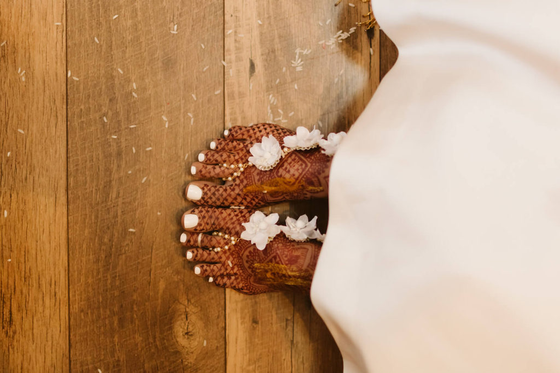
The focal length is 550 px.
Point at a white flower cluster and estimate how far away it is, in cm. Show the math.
Pixel: (293, 142)
Edge pixels: (249, 158), (345, 134)
Span in the image = sqrt((345 - 249)^2 + (158 - 134)^2) = 99 px
Real span: about 11.2 cm
Distance from the camera = focal length * real span / span in the image = 550 * 11.2 / 99 = 62.2 cm
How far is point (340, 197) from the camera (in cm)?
48.0
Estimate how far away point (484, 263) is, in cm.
42.8
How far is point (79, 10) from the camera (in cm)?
63.7
